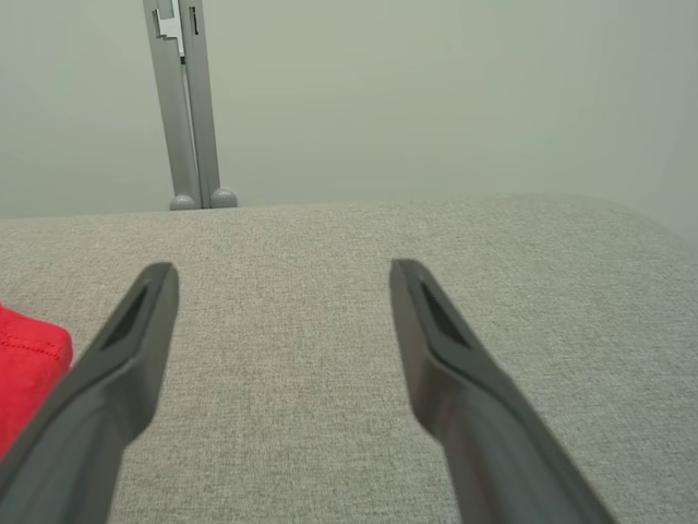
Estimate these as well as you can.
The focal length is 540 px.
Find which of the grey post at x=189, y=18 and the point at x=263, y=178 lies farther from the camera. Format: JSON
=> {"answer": "point at x=263, y=178"}
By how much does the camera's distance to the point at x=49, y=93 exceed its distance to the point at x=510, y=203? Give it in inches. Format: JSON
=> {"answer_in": 7.1}
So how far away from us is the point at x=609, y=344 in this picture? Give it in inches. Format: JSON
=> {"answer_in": 12.5}
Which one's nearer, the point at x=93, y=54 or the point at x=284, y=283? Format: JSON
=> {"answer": "point at x=284, y=283"}
